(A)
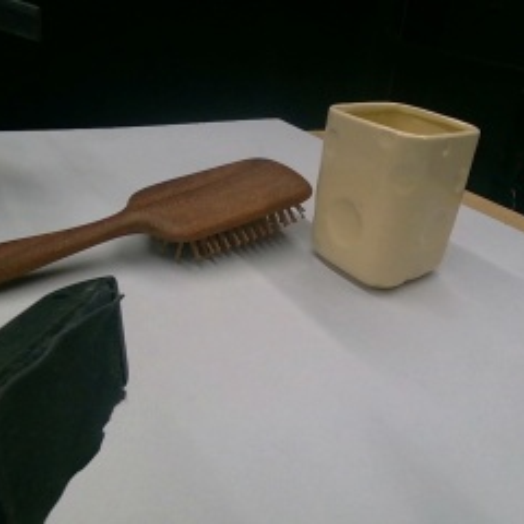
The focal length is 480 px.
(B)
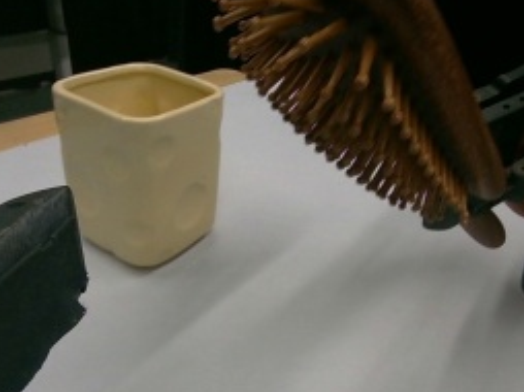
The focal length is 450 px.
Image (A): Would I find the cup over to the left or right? right
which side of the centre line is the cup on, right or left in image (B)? left
